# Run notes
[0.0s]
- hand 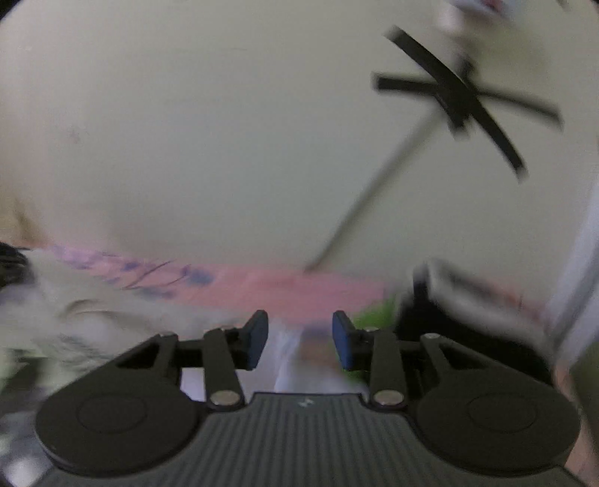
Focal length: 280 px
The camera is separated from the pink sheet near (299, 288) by 331 millimeters.
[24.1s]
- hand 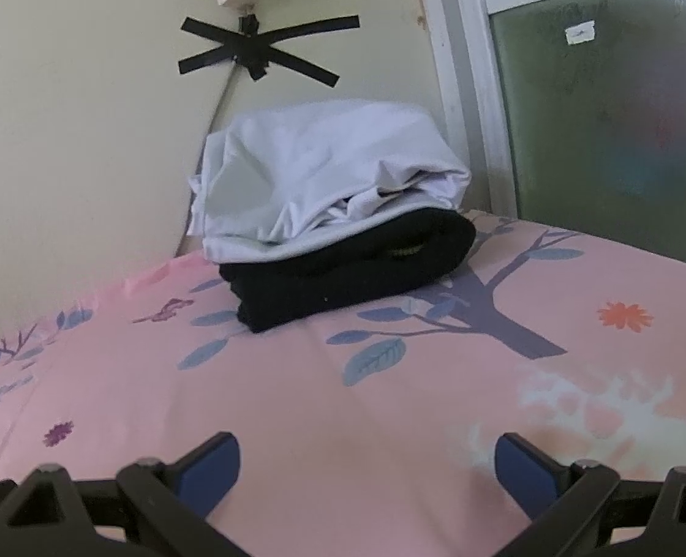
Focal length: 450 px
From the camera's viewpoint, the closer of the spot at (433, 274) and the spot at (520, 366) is the spot at (520, 366).
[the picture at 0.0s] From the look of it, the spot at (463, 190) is 267 millimeters from the camera.
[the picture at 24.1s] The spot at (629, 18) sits 310 millimeters from the camera.
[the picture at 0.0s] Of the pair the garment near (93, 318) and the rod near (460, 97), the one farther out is the garment.
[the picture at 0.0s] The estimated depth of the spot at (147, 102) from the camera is 258 millimeters.
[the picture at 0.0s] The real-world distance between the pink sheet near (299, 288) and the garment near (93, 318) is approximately 267 millimeters.
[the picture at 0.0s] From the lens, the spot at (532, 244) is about 281 millimeters away.
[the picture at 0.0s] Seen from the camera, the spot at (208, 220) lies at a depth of 329 millimeters.
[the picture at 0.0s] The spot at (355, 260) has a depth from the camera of 326 millimeters.
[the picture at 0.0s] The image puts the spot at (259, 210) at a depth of 313 millimeters.
